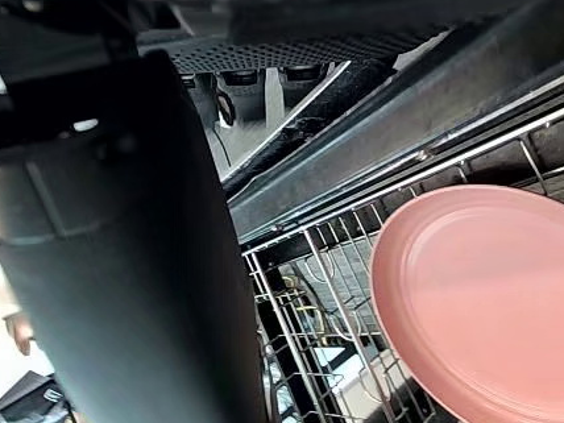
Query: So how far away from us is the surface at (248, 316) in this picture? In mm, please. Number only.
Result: 73
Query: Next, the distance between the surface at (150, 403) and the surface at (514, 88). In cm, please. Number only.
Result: 14.0
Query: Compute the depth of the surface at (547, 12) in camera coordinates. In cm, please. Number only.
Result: 11.4
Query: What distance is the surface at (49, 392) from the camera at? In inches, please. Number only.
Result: 46.7
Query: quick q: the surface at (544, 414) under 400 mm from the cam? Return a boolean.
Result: true
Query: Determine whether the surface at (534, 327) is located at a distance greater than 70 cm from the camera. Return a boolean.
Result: false
